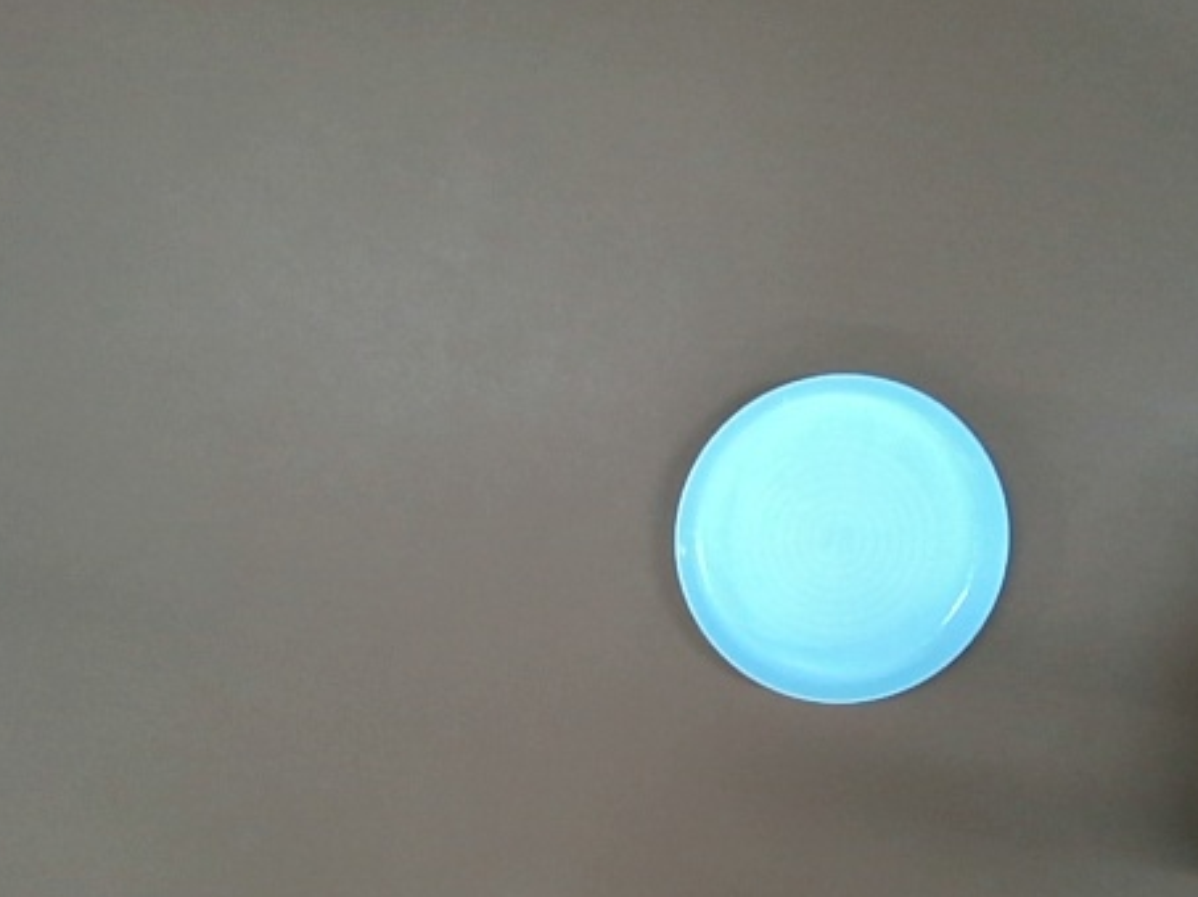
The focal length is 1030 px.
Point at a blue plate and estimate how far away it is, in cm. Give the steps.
Pixel: (842, 522)
Edges: (725, 656), (960, 421)
Size in pixels = sqrt((960 - 725)^2 + (656 - 421)^2) = 332 px
Real size: about 18.6 cm
Depth = focal length * real size / size in pixels = 1030 * 18.6 / 332 = 57.7 cm
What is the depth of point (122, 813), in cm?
65.8
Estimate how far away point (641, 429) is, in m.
0.597
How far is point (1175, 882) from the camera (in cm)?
60.1
